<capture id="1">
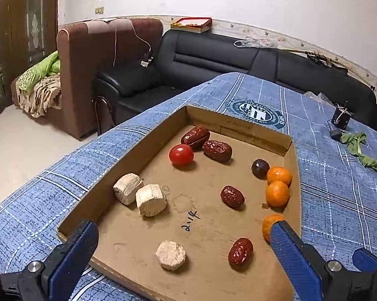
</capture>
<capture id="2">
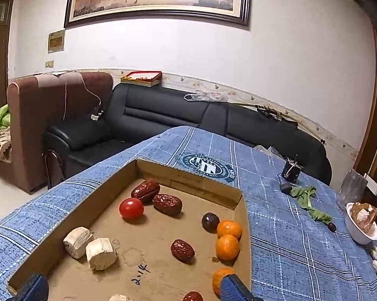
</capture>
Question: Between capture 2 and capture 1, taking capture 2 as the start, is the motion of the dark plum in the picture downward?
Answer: No

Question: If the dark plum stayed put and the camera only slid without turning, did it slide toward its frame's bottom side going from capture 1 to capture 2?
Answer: No

